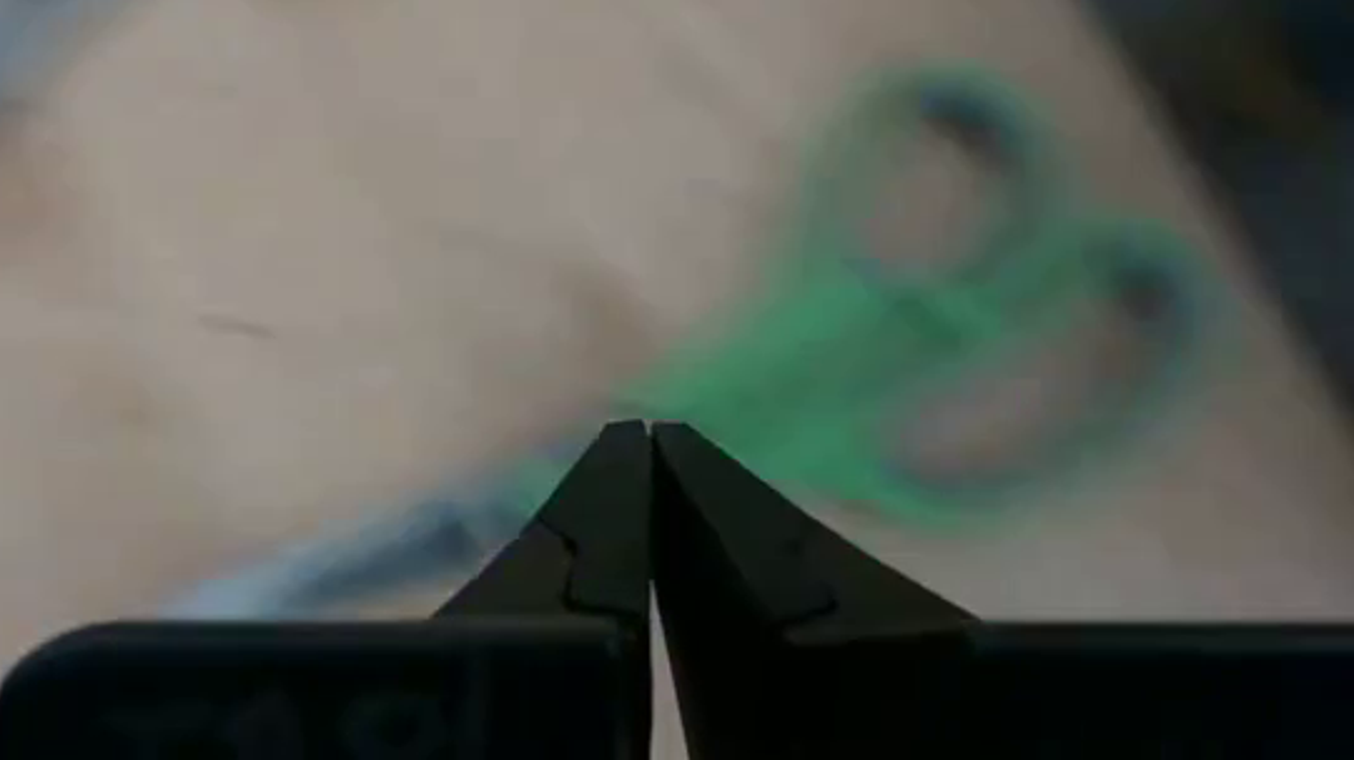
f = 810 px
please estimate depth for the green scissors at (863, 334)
5.6 inches
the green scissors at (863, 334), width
2.5 inches
